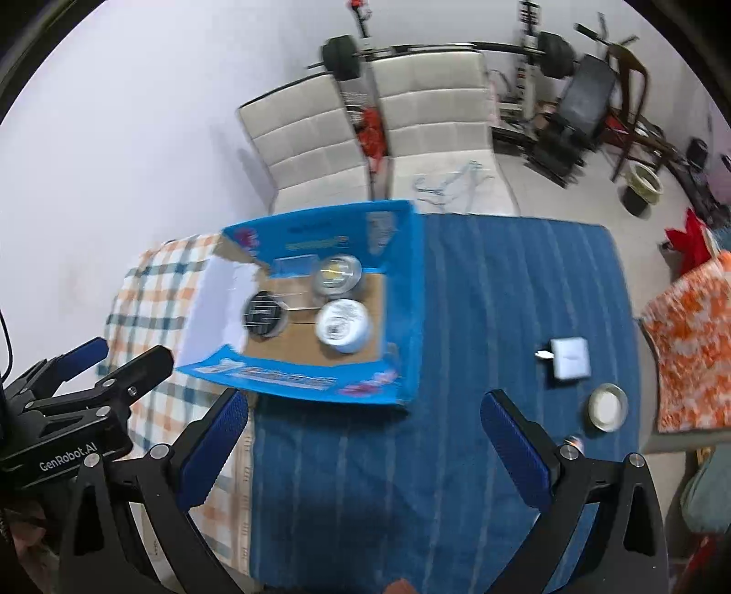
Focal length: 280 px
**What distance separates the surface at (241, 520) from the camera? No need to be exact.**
The surface at (241, 520) sits about 12 inches away.

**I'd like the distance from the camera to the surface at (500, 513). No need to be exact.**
It's about 9 inches away.

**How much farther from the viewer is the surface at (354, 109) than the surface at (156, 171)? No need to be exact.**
Roughly 25 inches.

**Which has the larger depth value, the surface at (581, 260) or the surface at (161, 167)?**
The surface at (161, 167) is more distant.

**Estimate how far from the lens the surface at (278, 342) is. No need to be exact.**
Its depth is about 16 inches.

